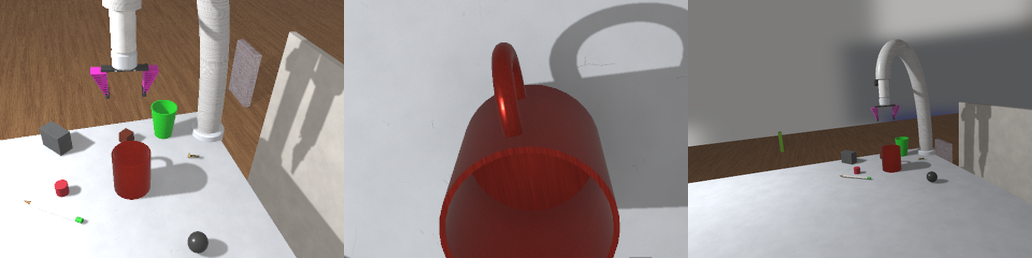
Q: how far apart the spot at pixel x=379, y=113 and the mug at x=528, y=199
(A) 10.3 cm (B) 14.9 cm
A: A
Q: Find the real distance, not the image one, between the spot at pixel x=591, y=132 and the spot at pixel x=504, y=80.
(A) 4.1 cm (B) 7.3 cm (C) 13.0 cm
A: B
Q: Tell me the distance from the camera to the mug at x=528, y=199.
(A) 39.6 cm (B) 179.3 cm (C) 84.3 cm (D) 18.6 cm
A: A
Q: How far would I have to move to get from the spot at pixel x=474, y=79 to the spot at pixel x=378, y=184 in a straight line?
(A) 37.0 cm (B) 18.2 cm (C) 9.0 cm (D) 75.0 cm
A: C
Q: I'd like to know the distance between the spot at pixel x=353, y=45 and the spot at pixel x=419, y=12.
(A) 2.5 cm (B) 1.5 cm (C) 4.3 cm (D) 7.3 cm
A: C
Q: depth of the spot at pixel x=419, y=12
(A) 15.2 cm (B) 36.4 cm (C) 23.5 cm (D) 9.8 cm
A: B
